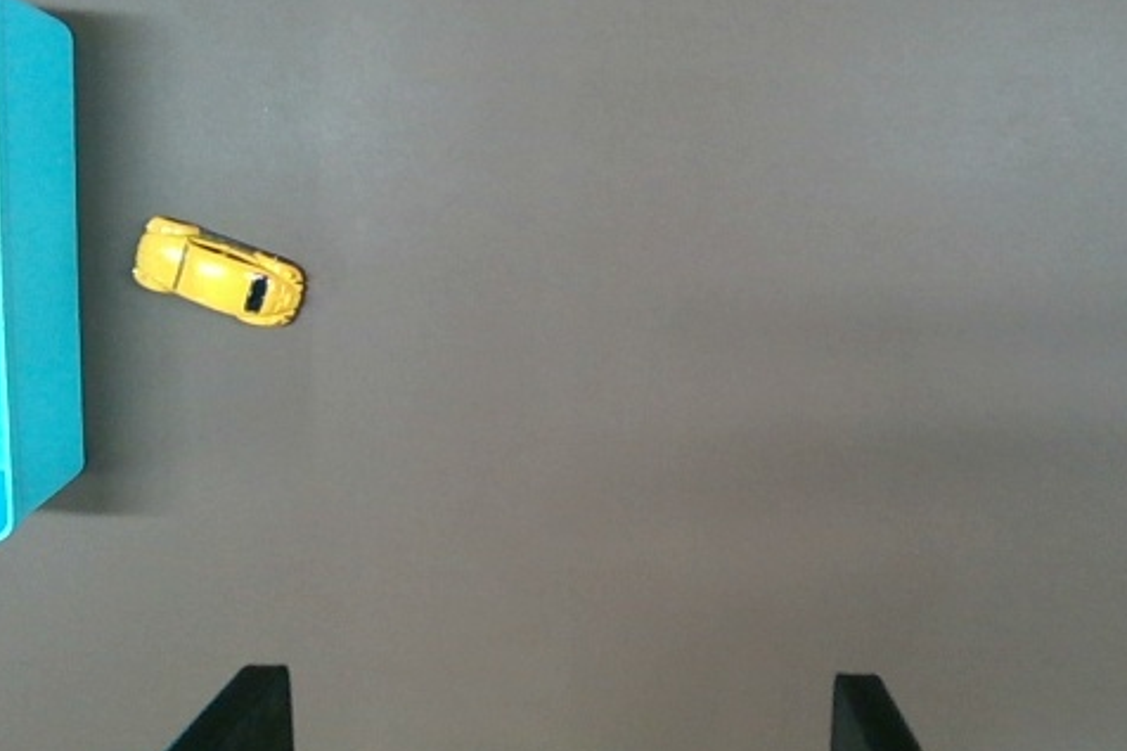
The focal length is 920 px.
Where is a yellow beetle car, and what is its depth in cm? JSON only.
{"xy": [214, 271], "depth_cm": 58.0}
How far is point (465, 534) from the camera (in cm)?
65.9
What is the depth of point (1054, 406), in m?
0.667
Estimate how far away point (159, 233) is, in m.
0.587
